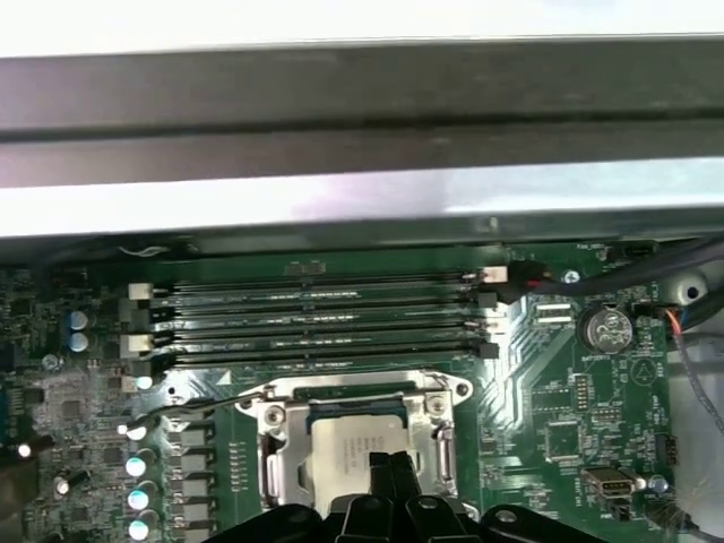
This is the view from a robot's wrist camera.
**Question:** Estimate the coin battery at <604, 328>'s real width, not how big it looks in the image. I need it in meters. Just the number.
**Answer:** 0.023

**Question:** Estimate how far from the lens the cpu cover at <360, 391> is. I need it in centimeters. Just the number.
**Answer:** 19.3

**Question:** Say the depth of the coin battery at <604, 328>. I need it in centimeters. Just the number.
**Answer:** 19.5

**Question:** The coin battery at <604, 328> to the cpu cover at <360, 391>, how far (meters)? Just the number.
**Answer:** 0.110

